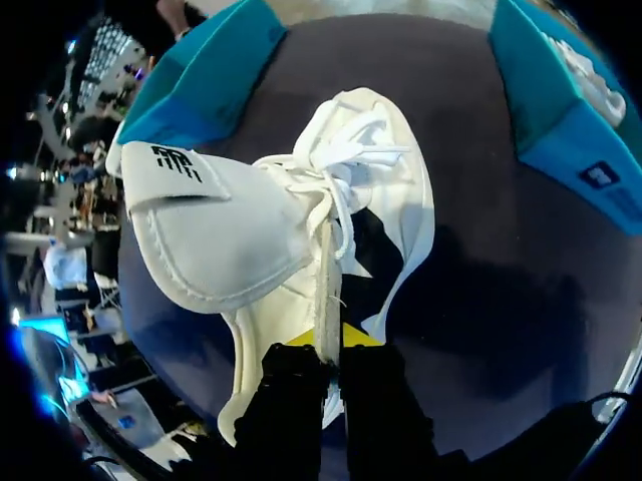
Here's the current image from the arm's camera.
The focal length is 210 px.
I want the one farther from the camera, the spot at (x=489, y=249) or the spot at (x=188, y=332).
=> the spot at (x=188, y=332)
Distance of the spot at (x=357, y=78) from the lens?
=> 22.6 centimetres
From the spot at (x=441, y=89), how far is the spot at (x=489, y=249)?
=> 21.1 centimetres
